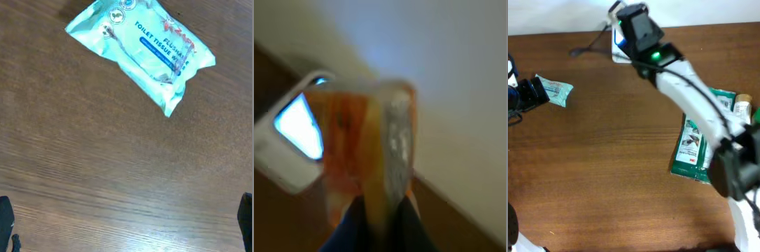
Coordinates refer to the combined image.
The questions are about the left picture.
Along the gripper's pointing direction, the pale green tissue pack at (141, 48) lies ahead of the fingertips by 5.5 in.
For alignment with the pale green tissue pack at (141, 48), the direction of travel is right.
